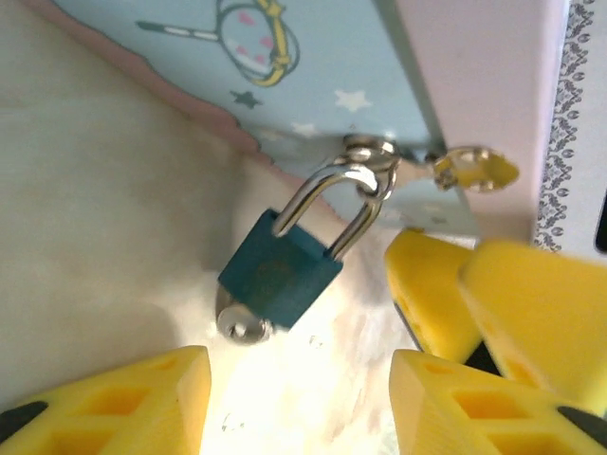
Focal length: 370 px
Question: farther from camera: the key located at column 242, row 327 than pixel column 453, row 258?
A) No B) Yes
Answer: A) No

Question: Is the camera closer to the padlock located at column 280, row 275 than to pixel column 53, row 99?
A) No B) Yes
Answer: A) No

Question: Length of the straight line joining the padlock located at column 280, row 275 and pixel column 520, row 395?
A) 0.10 m B) 0.06 m
Answer: B) 0.06 m

Question: Next: pixel column 555, row 189 or pixel column 160, row 137, which is closer to the camera?
A) pixel column 555, row 189 B) pixel column 160, row 137
Answer: B) pixel column 160, row 137

Question: Please report the distance between the lens and pixel column 26, row 418.
A) 0.11 m B) 0.06 m
Answer: B) 0.06 m

Question: Estimate the real-world distance between pixel column 160, row 137 and the key located at column 242, row 327.
A) 0.30 m B) 0.05 m C) 0.10 m D) 0.17 m
Answer: B) 0.05 m

